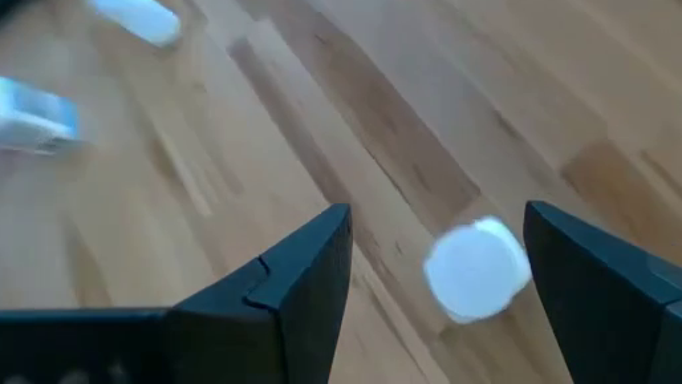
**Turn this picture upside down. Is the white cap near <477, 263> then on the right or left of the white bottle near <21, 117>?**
left

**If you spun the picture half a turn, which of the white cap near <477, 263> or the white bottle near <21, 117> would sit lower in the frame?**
the white bottle

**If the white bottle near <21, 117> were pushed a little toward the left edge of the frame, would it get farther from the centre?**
yes

